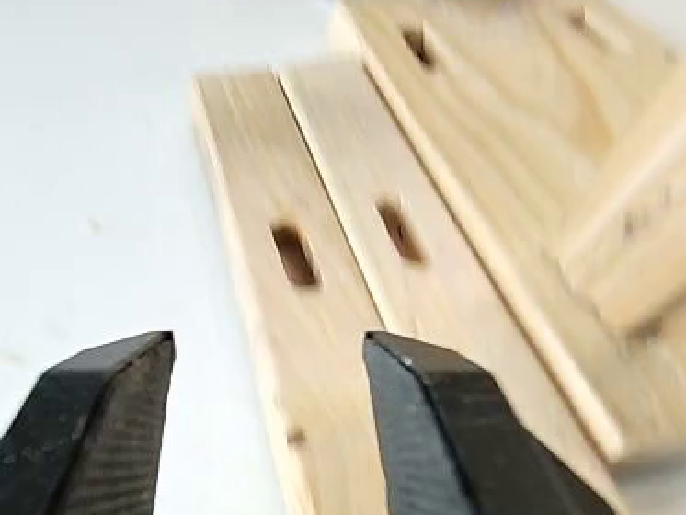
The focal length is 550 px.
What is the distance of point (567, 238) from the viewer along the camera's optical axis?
0.172 m

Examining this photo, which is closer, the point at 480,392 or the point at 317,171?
the point at 480,392

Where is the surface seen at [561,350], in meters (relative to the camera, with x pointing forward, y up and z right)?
(0.153, -0.025, 0.056)

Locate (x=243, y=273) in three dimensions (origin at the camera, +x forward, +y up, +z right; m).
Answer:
(0.163, -0.005, -0.030)

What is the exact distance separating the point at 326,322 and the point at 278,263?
25 mm

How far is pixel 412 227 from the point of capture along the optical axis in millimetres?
181

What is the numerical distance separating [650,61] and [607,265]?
5.52 inches

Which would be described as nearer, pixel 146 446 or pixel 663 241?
pixel 146 446

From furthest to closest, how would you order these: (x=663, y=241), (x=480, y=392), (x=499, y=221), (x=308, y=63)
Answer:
(x=308, y=63) → (x=499, y=221) → (x=663, y=241) → (x=480, y=392)

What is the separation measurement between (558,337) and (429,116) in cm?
9.8

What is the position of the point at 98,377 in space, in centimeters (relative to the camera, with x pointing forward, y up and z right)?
(6.8, -1.6, -3.2)

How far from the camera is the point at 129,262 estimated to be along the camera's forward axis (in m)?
0.178

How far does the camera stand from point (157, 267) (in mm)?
179

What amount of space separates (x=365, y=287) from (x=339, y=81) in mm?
101

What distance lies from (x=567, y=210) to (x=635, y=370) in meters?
0.058

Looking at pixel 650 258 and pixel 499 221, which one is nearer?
pixel 650 258

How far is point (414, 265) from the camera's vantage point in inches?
6.77

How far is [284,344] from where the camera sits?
14.6cm

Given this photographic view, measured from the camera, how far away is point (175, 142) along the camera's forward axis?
224 millimetres

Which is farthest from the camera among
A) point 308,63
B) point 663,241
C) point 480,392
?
point 308,63

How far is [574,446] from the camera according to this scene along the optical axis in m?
0.139

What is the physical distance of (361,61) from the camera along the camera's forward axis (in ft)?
0.792

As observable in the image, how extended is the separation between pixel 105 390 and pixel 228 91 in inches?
6.81
